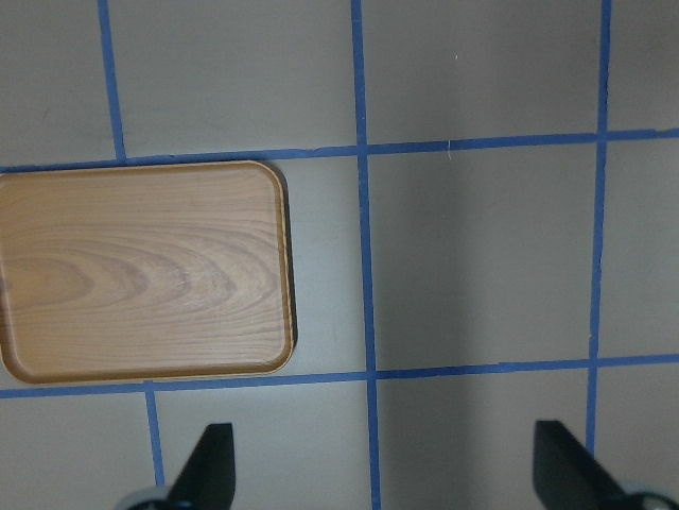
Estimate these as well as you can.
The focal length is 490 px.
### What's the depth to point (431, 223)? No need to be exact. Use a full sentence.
The estimated depth of point (431, 223) from the camera is 0.51 m.

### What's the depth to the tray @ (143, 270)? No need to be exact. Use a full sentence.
The estimated depth of the tray @ (143, 270) from the camera is 0.51 m.

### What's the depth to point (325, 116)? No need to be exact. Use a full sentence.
The estimated depth of point (325, 116) from the camera is 0.49 m.

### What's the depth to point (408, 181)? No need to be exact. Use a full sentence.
The estimated depth of point (408, 181) from the camera is 0.50 m.

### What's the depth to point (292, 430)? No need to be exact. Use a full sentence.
The estimated depth of point (292, 430) from the camera is 0.54 m.

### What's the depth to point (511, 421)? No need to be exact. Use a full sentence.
The estimated depth of point (511, 421) from the camera is 0.54 m.

